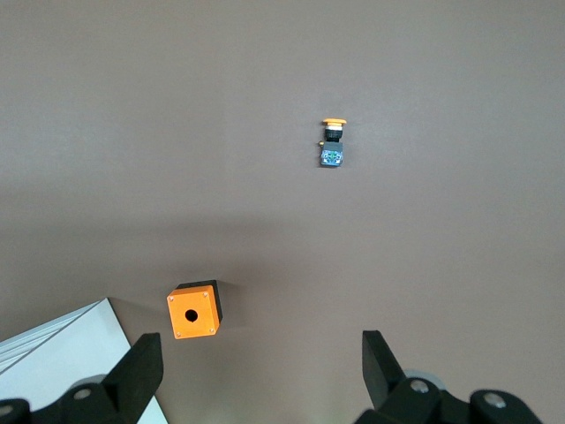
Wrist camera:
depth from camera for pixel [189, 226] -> 61.7 centimeters
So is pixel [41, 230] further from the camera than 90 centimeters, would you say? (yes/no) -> no
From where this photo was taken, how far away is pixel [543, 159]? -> 58.6 centimeters
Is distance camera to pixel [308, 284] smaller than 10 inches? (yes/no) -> no
